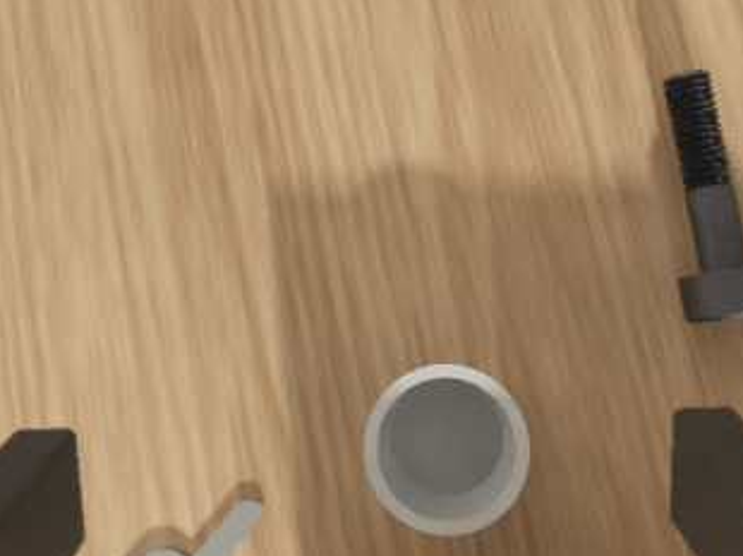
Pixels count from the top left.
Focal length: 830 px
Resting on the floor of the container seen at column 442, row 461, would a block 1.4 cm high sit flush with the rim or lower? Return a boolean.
True
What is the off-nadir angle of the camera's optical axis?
7 degrees.
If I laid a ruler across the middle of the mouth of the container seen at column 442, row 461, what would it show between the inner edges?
3.0 cm.
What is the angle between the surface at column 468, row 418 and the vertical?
90 degrees.
